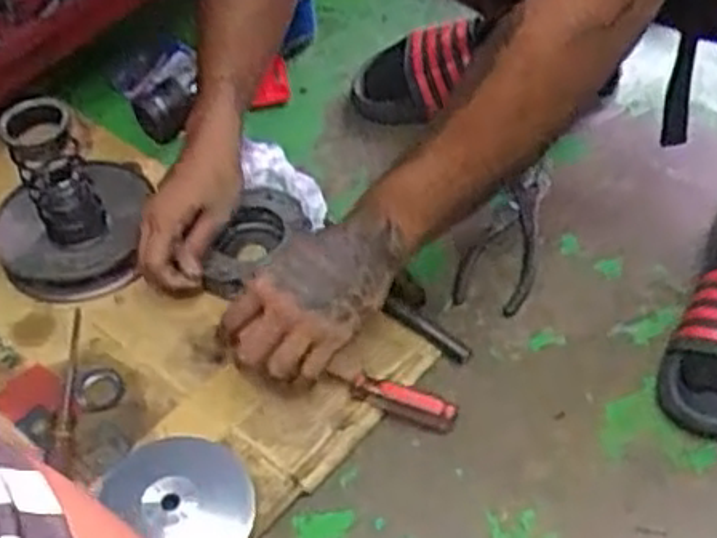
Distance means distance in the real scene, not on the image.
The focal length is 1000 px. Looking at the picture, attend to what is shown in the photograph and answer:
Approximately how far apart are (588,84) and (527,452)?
0.293m

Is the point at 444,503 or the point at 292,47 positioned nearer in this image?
the point at 444,503

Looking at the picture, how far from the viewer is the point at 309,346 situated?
2.483ft

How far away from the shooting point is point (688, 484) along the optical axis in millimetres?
766

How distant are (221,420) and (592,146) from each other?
0.463 meters

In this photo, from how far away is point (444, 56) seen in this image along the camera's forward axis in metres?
1.009

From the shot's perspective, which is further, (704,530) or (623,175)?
(623,175)

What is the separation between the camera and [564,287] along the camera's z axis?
90.6cm

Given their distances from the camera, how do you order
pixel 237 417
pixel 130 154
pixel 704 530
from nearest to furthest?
pixel 704 530 < pixel 237 417 < pixel 130 154

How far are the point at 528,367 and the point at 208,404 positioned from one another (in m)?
0.270

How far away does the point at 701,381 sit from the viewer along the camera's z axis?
2.625 feet

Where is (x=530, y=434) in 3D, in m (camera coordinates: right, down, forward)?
(0.138, 0.133, 0.799)

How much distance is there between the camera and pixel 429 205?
2.346 feet

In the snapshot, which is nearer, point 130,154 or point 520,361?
point 520,361

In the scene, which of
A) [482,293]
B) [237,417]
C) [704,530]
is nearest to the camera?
[704,530]

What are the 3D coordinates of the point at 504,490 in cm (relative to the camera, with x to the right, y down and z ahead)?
(11.4, 17.2, 77.5)

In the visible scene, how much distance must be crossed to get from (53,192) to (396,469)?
0.403 m

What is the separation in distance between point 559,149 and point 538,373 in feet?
0.862

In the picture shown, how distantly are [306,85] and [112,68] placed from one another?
22.4 cm

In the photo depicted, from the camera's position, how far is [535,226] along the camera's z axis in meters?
0.945

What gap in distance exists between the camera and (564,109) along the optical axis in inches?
27.61

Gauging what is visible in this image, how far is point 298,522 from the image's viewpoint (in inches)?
30.11

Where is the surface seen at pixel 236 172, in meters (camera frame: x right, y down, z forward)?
(-0.115, -0.091, 0.938)
